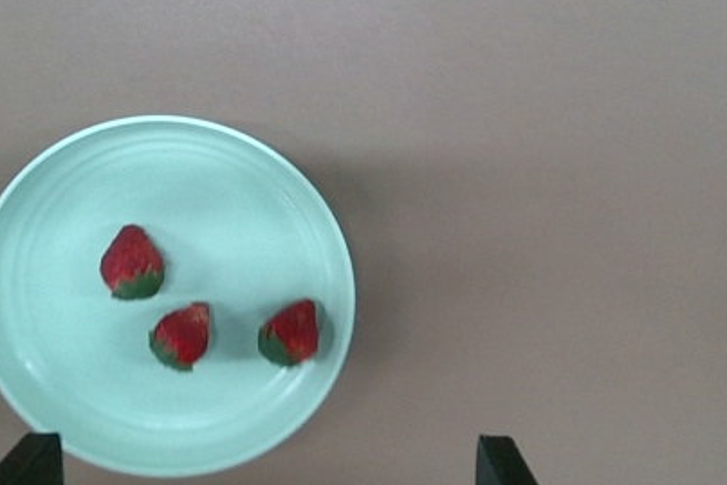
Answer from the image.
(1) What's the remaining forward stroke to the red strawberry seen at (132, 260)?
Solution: Around 19.1 cm forward.
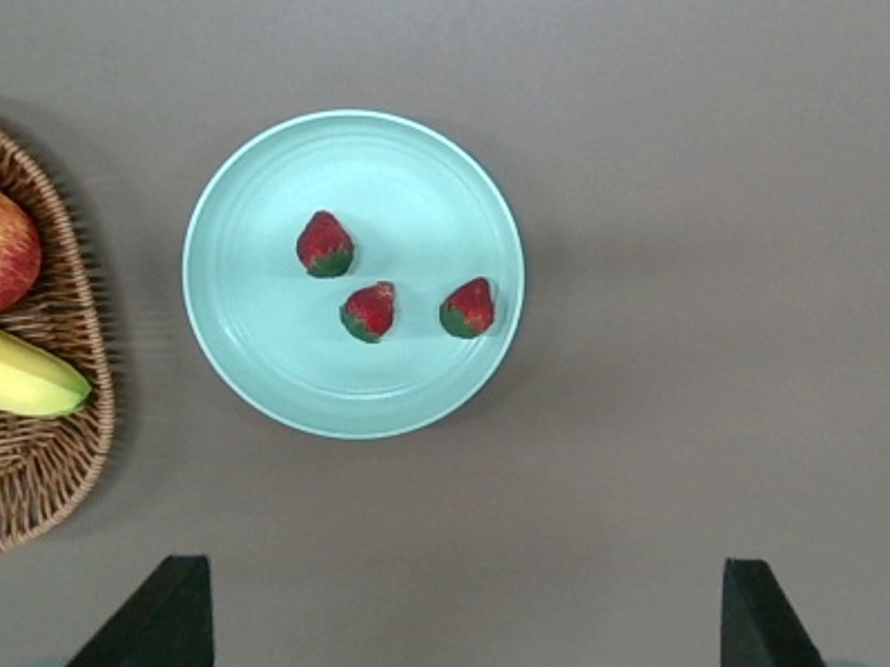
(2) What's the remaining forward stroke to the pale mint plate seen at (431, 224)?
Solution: Around 36.4 cm forward.
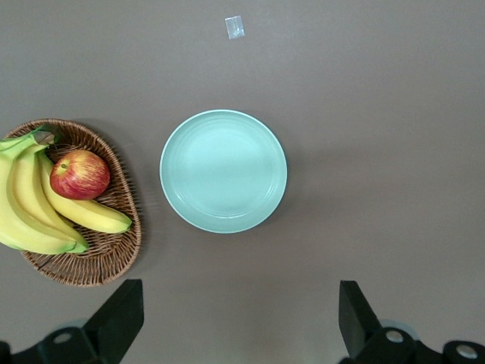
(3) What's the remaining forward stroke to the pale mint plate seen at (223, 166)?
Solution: Around 37.4 cm forward.
